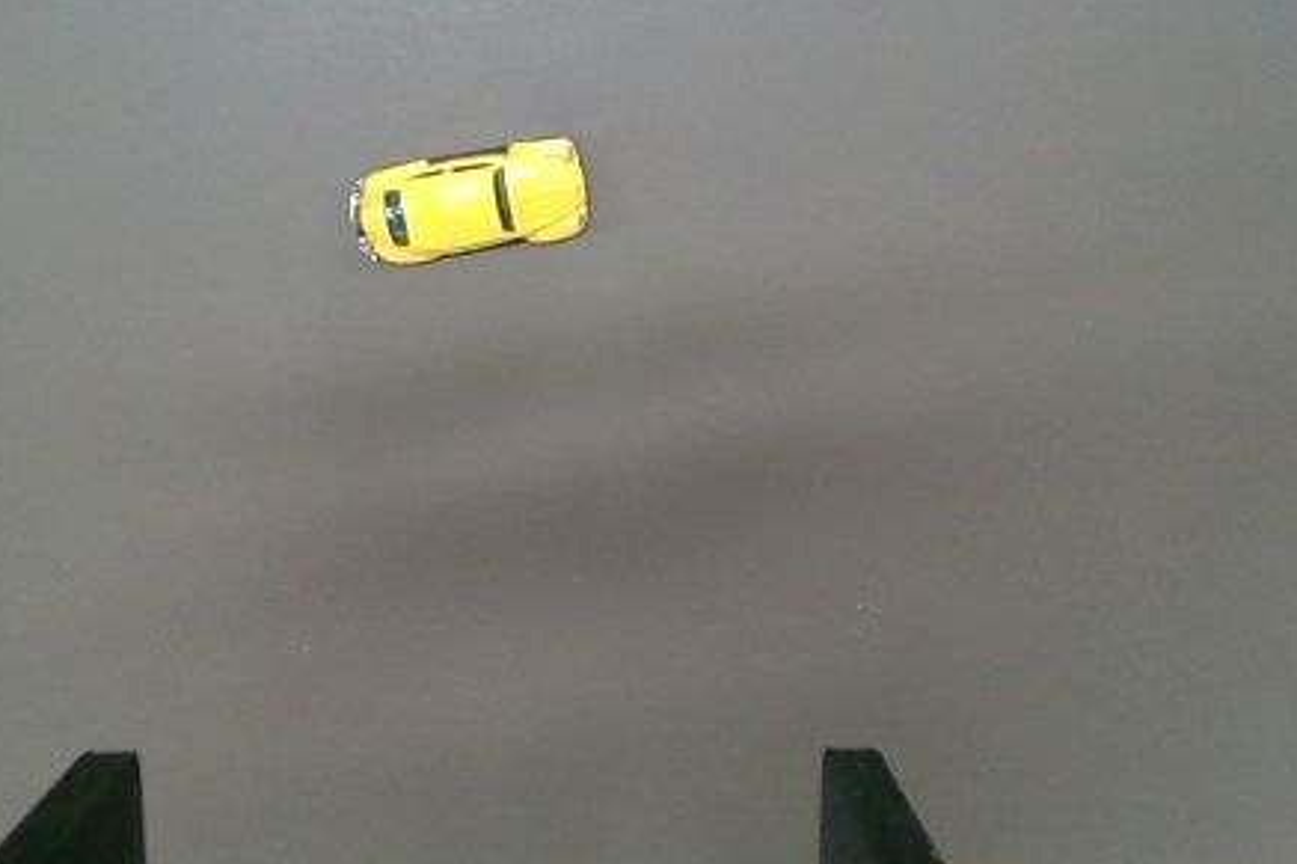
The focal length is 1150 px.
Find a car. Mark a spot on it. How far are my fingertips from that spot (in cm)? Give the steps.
Where the fingertips would meet: pixel (486, 768), depth ~ 16.4 cm
Car: pixel (467, 197), depth ~ 51.9 cm
Forward = object depth - fingertip depth = 51.9 - 16.4 = 35.5 cm
Right of the fingertips ~ -3.1 cm
Down from the fingertips ~ -12.4 cm
Straight-line distance = sqrt(forward**2 + right**2 + down**2) = sqrt(35.5**2 + (-3.1)**2 + (-12.4)**2) = 37.7 cm
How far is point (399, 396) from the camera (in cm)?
57.1
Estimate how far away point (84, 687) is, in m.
0.602
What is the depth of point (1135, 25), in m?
0.535
